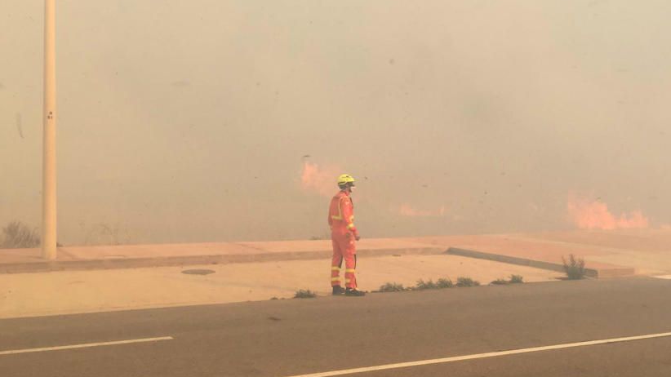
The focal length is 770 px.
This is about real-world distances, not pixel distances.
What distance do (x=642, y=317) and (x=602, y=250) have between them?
10648 millimetres

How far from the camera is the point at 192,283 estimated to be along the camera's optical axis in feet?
45.2

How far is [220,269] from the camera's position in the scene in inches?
623

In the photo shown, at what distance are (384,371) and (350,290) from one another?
5.39 m

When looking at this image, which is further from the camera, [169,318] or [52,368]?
[169,318]

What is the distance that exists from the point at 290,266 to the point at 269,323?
6886mm

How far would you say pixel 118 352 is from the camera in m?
7.98

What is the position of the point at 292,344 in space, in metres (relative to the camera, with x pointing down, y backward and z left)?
(1.70, -8.42, 0.46)

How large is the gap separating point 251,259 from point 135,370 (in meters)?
10.1

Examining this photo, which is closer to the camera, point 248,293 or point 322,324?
point 322,324

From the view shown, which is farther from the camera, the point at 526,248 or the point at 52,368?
the point at 526,248

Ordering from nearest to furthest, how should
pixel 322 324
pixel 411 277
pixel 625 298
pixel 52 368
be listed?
pixel 52 368
pixel 322 324
pixel 625 298
pixel 411 277

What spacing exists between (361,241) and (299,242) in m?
1.69

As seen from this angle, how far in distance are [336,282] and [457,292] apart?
209cm

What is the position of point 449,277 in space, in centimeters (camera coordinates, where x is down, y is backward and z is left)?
(177, -1536, -227)

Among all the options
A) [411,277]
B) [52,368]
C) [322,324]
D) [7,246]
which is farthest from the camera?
[7,246]

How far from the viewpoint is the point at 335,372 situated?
7137mm

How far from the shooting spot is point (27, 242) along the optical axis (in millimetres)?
19083

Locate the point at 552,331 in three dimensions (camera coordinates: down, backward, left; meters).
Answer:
(1.73, -9.27, -2.62)

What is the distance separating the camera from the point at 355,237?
41.3 feet

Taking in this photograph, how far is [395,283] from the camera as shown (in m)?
13.9

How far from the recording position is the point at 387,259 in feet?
60.5

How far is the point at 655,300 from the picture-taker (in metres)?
12.1
